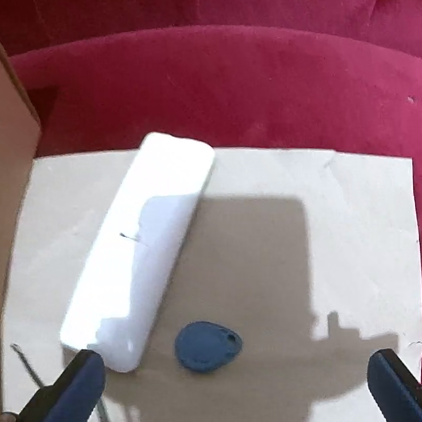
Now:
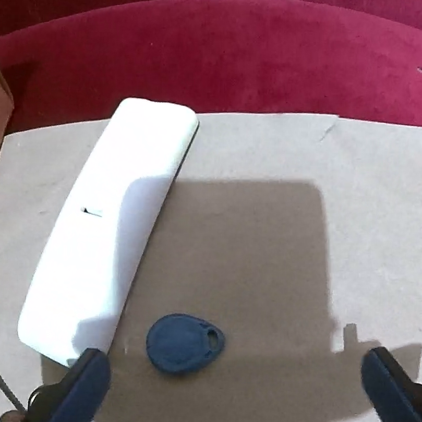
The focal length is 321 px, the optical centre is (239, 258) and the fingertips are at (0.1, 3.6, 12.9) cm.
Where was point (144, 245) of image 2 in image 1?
[172, 264]
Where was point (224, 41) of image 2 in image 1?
[234, 76]
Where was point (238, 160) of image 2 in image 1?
[250, 193]
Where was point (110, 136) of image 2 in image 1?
[138, 168]
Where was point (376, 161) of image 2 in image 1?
[368, 191]
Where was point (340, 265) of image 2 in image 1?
[337, 282]
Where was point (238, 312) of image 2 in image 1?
[252, 319]
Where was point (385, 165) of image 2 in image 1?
[376, 194]
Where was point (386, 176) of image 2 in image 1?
[376, 204]
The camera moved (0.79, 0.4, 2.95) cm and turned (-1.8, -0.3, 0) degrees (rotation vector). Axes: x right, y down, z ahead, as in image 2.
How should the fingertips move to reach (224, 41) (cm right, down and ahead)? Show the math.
In image 1: (234, 76)
Lens distortion: too large to triangulate
Depth ≈ 19.0 cm
Right of the camera ≈ -1.1 cm
Down from the camera ≈ -15.4 cm
Offset = (right, down, depth) - fingertips = (-1.1, -15.4, 19.0) - (0.1, 3.6, 12.9) = (-1.2, -19.0, 6.1) cm
Between the fingers? no
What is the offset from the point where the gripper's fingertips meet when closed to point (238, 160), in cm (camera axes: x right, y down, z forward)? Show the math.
In image 1: (250, 193)
Lens distortion: too large to triangulate
Depth ≈ 15.3 cm
Right of the camera = (x - centre x) * depth / focal length = (238 - 239) * 15.3 / 321 = 0.0 cm
Down from the camera = (y - centre y) * depth / focal length = (160 - 258) * 15.3 / 321 = -4.7 cm
Offset = (right, down, depth) - fingertips = (0.0, -4.7, 15.3) - (0.1, 3.6, 12.9) = (-0.1, -8.3, 2.4) cm
Between the fingers? no
